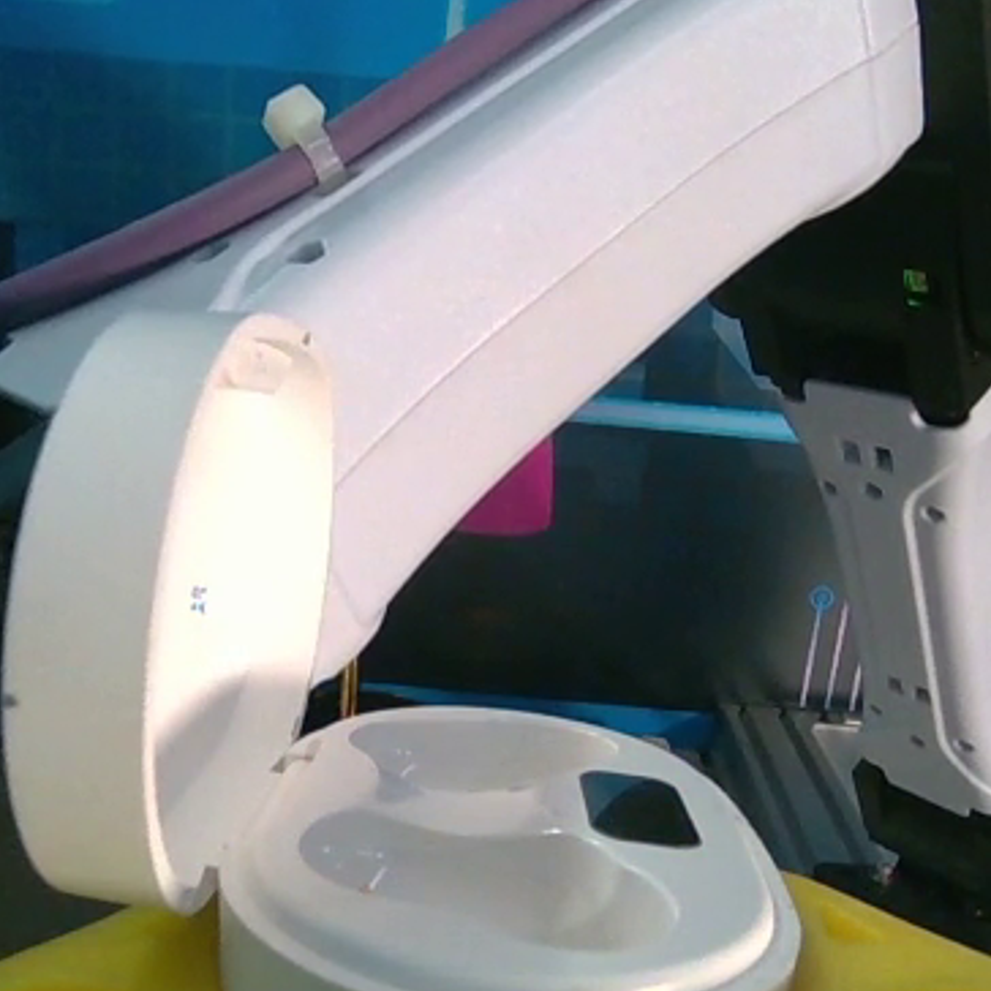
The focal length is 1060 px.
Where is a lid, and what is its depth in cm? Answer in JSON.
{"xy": [123, 619], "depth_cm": 6.0}
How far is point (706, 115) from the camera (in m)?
0.190
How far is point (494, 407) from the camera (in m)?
0.174
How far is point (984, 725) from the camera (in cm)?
36.6
